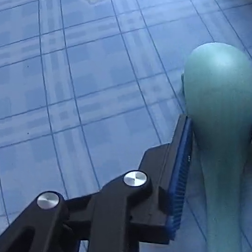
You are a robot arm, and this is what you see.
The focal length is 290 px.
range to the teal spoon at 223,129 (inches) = 5
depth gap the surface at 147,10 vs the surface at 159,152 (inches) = 3
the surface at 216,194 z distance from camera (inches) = 5
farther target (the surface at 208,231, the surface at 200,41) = surface at 200,41
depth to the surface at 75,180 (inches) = 5
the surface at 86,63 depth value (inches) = 6
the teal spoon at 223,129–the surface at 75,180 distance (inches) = 3
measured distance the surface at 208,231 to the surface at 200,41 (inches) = 4
